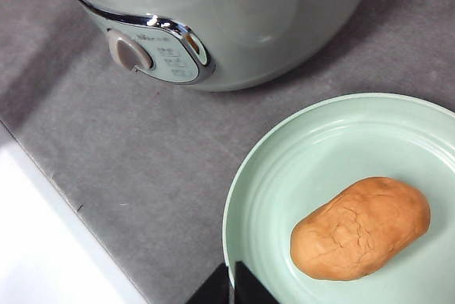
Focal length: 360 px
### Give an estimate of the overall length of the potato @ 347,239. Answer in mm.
It's about 88 millimeters long.

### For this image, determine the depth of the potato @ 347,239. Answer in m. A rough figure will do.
Roughly 0.22 meters from the viewpoint.

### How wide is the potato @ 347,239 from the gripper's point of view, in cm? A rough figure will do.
That'd be about 5 centimeters.

